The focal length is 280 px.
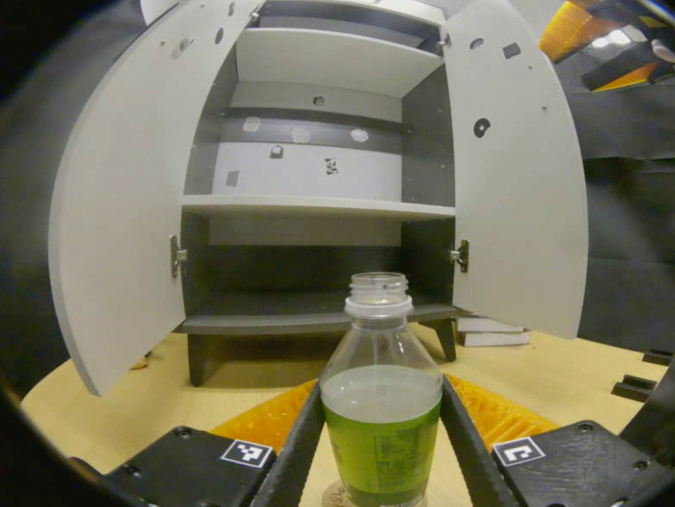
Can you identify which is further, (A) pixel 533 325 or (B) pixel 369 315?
(A) pixel 533 325

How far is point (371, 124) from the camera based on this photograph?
0.665 m

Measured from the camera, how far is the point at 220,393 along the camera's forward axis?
365 mm

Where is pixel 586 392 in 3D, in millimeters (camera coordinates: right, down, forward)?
(391, 265, 256)

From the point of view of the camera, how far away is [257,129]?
59.2cm

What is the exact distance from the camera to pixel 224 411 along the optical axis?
0.317 meters

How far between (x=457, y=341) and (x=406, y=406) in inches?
21.39

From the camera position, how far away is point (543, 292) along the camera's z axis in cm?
26.6

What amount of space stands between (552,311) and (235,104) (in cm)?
79.7

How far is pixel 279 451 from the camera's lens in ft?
0.248

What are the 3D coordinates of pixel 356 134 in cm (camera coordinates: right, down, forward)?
(3.7, -34.7, 65.4)

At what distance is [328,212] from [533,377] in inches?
19.53

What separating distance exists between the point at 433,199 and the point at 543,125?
304 millimetres

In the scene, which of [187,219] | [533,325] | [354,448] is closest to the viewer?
[354,448]

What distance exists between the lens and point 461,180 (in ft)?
1.388

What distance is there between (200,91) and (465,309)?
0.567 meters

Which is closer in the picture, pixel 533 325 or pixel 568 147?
pixel 568 147

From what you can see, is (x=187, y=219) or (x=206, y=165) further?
(x=206, y=165)

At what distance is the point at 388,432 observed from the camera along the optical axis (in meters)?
0.094

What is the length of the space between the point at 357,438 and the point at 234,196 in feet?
1.131

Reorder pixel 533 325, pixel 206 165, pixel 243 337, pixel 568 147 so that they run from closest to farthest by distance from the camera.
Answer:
1. pixel 568 147
2. pixel 533 325
3. pixel 206 165
4. pixel 243 337

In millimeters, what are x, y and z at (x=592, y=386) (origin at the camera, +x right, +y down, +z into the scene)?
(417, 263, 263)

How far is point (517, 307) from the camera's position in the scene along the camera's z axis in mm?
306
